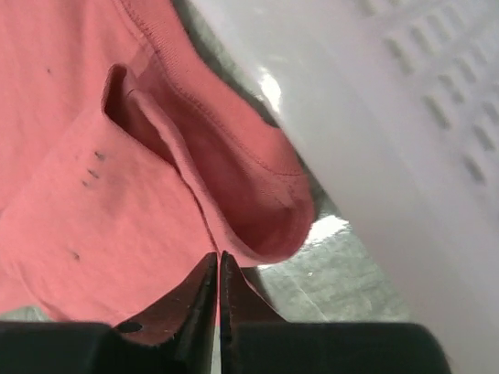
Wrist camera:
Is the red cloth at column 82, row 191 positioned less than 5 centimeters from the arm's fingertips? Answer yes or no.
no

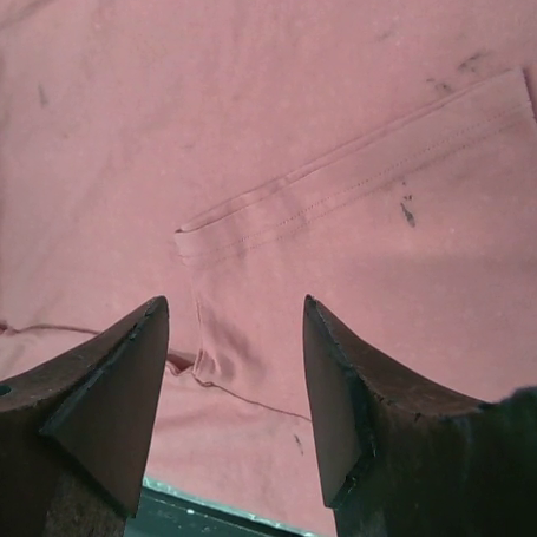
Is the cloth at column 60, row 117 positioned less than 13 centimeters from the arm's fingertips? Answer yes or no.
no

